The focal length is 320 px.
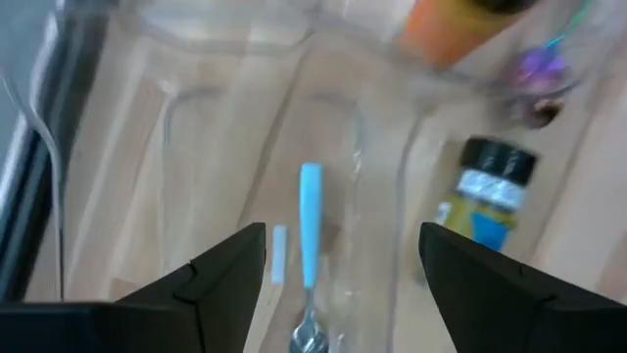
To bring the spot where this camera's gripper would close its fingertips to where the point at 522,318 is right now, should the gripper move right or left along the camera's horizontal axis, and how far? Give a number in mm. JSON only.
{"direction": "right", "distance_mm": 30}

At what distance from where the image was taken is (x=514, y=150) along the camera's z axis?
18.6 cm

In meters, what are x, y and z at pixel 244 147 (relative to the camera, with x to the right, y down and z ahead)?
(-0.052, -0.023, 0.230)

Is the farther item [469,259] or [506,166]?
[506,166]

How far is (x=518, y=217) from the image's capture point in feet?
0.76

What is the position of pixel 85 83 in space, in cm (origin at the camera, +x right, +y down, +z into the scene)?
(-16.5, -6.8, 22.5)

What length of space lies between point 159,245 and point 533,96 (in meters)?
0.29

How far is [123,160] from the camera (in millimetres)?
232

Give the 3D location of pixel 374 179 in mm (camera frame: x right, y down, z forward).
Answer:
(43, 0, 231)

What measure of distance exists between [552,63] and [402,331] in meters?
0.22

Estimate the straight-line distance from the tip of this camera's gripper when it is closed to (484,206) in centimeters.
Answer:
11.9

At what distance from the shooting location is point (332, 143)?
0.23 m

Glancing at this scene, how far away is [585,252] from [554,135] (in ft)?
0.30

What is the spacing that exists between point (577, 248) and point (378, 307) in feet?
0.51

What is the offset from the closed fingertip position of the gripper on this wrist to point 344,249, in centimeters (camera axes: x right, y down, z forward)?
(1.1, 3.3, 12.7)

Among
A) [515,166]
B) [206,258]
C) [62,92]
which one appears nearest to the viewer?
[206,258]

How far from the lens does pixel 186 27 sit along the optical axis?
0.732 feet

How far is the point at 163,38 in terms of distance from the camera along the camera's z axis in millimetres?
224

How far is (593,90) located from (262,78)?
23.5cm

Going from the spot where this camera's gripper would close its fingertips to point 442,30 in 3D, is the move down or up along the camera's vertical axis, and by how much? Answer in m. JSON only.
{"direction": "up", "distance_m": 0.100}

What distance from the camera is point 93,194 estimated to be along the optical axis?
0.770ft

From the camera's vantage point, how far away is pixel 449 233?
9.6 centimetres

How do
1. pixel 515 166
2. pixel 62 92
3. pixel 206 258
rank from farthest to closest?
pixel 62 92 > pixel 515 166 > pixel 206 258

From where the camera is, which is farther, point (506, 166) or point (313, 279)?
point (313, 279)

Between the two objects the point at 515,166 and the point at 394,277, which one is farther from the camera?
the point at 394,277

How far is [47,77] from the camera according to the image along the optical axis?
0.22 m

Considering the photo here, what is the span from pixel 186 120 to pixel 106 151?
0.07m
